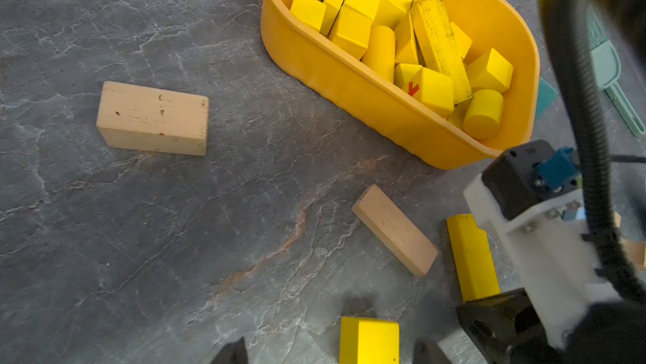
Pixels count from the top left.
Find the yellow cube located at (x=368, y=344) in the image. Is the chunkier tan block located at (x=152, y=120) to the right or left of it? left
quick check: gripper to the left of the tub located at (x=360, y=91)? yes
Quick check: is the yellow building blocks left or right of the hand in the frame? right
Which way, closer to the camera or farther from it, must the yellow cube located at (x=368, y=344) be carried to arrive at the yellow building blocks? farther
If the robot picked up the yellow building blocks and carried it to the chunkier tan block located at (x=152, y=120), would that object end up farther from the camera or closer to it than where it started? closer
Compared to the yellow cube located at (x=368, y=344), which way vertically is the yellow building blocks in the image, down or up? up
